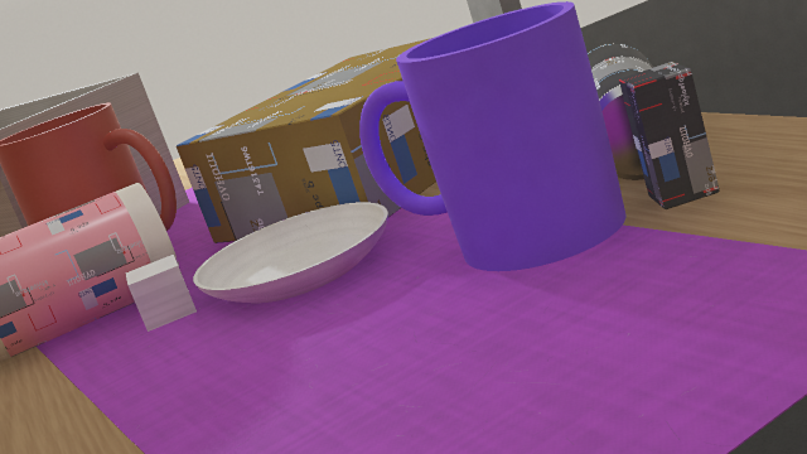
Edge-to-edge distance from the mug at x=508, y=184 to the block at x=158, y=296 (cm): 12
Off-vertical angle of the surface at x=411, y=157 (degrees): 0
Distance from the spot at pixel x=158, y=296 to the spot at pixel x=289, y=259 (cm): 8
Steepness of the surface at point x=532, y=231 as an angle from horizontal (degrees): 88
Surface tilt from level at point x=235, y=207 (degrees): 90
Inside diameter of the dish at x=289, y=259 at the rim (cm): 11
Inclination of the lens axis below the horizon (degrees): 16
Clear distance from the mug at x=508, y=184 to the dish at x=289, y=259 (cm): 2
